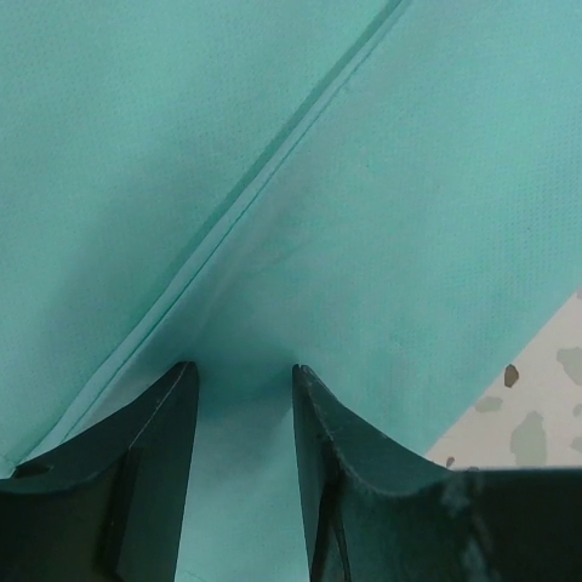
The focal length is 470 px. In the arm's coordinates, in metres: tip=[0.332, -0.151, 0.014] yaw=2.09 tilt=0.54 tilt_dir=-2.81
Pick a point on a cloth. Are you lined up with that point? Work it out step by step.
Cloth: at (117, 146)
Where the gripper would land: (242, 367)
Gap right in the picture ~ -0.034 m
Gap up in the picture ~ 0.068 m
Picture right, in the arm's axes = (cos(yaw), sin(yaw)) = (cos(2.09), sin(2.09)) = (-0.496, 0.868)
Picture up, in the arm's axes = (-sin(yaw), cos(yaw)) = (-0.868, -0.496)
Move = gap right * picture right + gap up * picture up = -0.034 * (-0.496, 0.868) + 0.068 * (-0.868, -0.496) = (-0.042, -0.063) m
Goal = tip + move = (0.332, -0.151) + (-0.042, -0.063) = (0.290, -0.214) m
Distance to move = sqrt((-0.042)**2 + (-0.063)**2) = 0.076 m
Lined up (within 0.02 m)? 0.076 >= 0.02, so no
